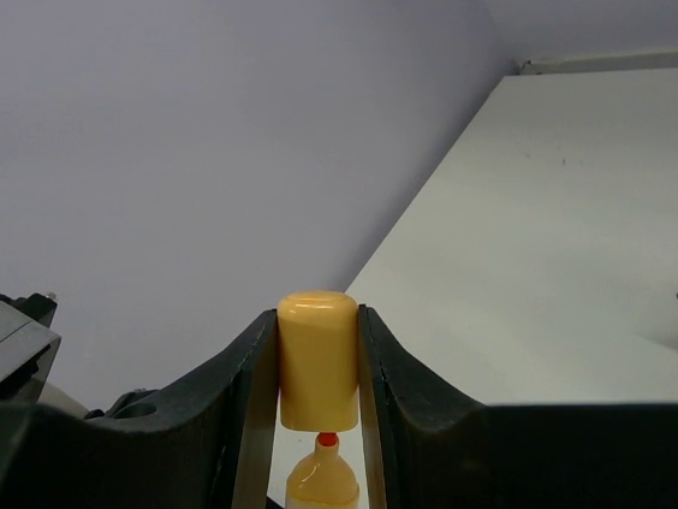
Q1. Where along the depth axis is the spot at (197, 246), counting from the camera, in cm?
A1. 55.5 cm

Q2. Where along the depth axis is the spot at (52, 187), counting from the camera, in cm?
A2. 46.7 cm

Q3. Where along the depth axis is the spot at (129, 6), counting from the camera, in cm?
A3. 45.9 cm

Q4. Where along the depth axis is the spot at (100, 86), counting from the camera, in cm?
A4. 46.5 cm

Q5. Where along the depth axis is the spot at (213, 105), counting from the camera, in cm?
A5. 52.2 cm

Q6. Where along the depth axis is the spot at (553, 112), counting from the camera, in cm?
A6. 58.4 cm

